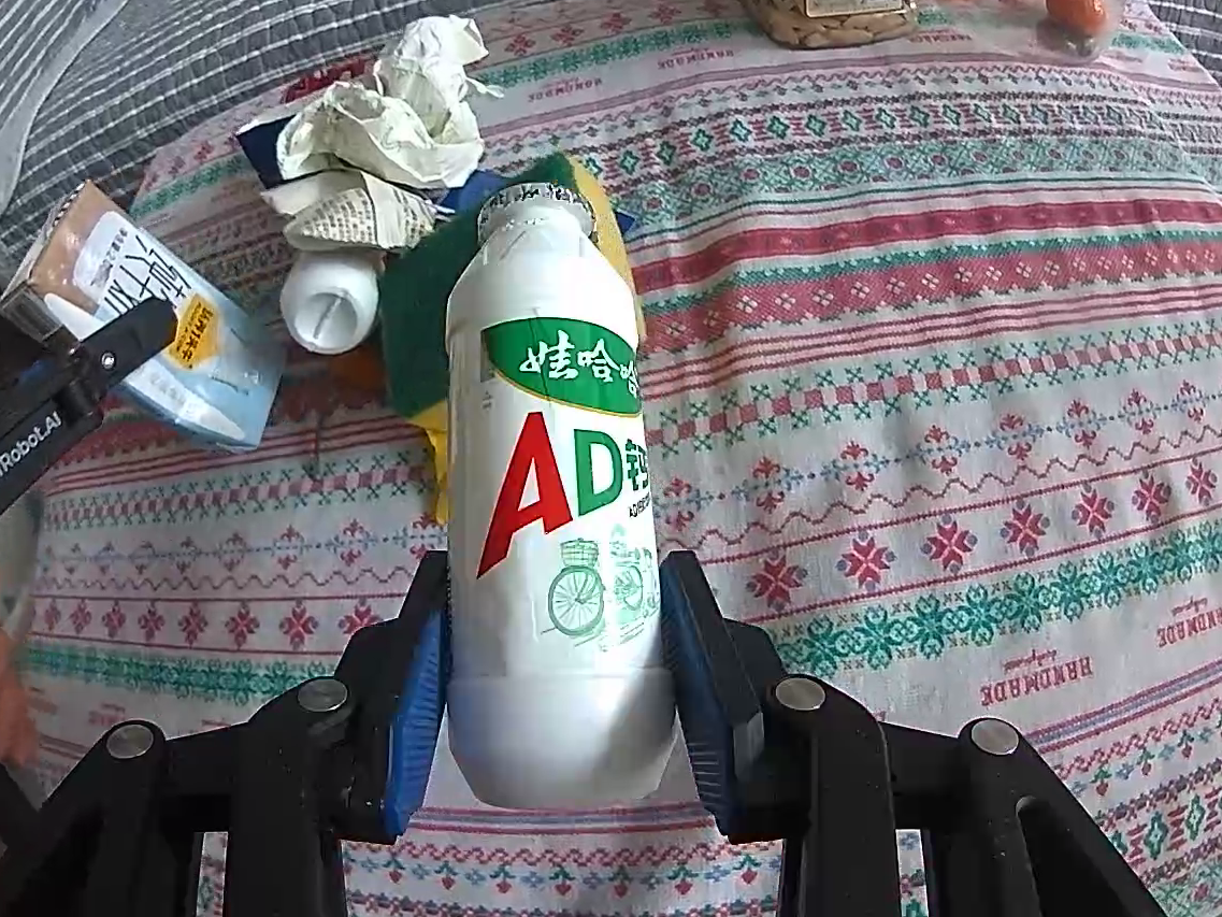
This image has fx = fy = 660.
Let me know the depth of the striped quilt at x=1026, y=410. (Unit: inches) 7 in
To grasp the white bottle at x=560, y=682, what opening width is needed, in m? 0.03 m
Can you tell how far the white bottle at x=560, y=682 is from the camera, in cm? 9 cm
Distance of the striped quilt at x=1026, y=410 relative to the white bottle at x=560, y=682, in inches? 8 in
